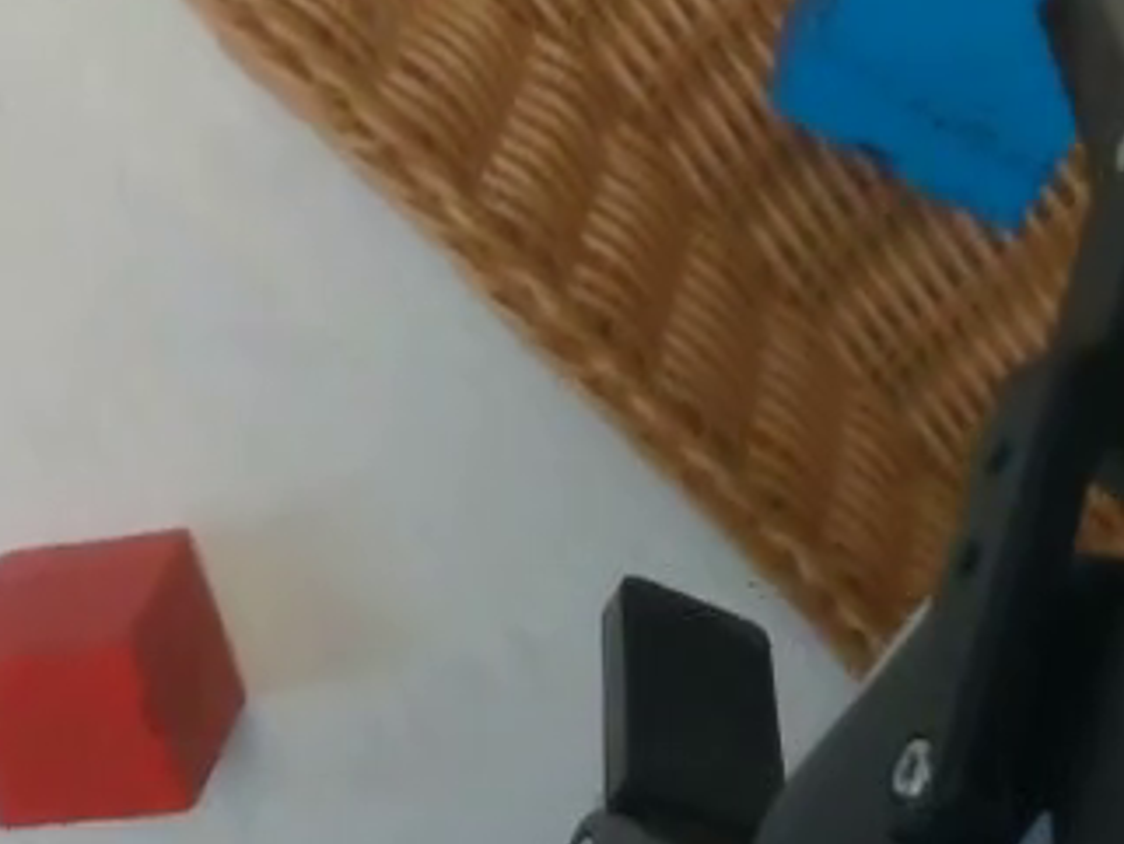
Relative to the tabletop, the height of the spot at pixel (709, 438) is 2.4 inches.
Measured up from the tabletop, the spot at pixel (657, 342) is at 2.1 inches.
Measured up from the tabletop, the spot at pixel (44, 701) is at 2.0 inches.
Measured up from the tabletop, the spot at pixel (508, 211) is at 2.3 inches.
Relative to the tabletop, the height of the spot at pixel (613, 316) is 2.3 inches.
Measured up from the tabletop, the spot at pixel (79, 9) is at 0.0 inches.
